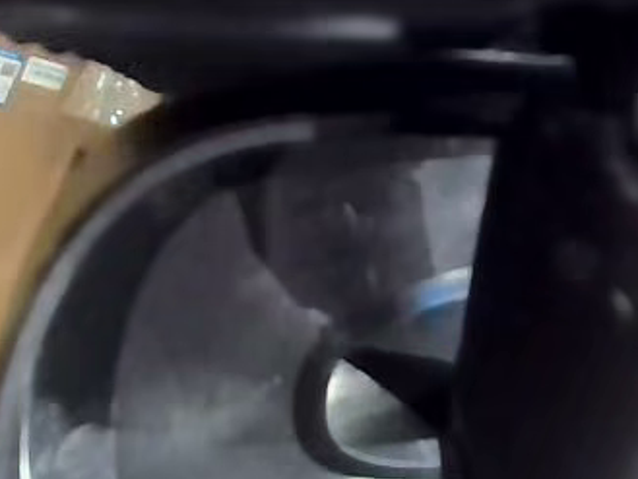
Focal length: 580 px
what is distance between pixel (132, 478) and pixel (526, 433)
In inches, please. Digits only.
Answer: 2.8
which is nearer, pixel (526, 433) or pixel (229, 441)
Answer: pixel (526, 433)
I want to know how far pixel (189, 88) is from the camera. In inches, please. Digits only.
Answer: 2.7
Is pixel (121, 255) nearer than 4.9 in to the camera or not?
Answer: yes
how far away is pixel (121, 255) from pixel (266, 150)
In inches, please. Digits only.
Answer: 0.9
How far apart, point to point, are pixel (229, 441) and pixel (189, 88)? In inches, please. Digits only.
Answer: 2.7
